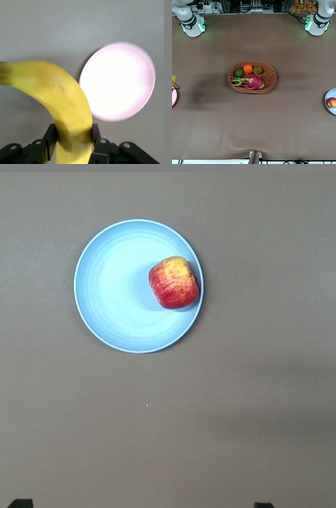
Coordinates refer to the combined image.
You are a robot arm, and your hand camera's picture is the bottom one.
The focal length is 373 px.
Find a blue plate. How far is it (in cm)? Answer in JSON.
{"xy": [117, 293], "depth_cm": 59.0}
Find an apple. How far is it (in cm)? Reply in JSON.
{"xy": [174, 281], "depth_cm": 51.3}
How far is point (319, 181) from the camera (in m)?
0.548
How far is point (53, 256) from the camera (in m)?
0.593
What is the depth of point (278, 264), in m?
0.573
